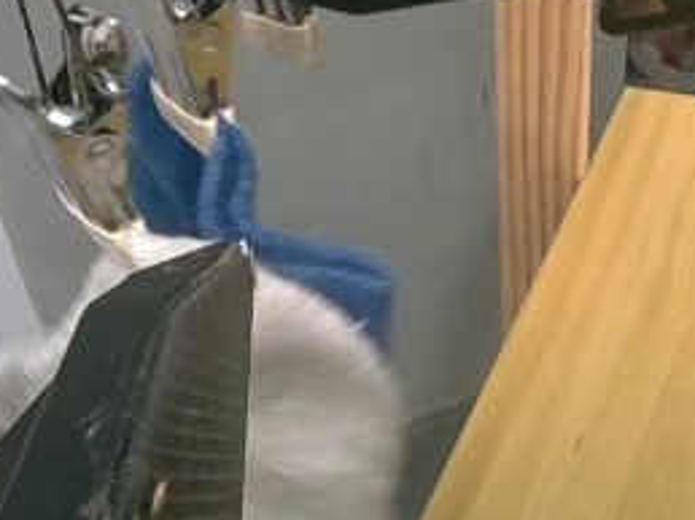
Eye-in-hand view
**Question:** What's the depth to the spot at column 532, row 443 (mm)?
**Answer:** The spot at column 532, row 443 sits about 386 mm away.

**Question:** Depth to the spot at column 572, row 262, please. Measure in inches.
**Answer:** About 18.5 in from the camera.

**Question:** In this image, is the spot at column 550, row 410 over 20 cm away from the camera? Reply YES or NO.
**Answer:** YES

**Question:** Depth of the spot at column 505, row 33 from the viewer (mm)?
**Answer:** 485 mm, roughly.

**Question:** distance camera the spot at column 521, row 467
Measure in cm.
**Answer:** The spot at column 521, row 467 sits about 37.7 cm away.

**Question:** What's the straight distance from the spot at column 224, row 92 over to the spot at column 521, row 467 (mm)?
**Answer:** My estimate is 224 mm.

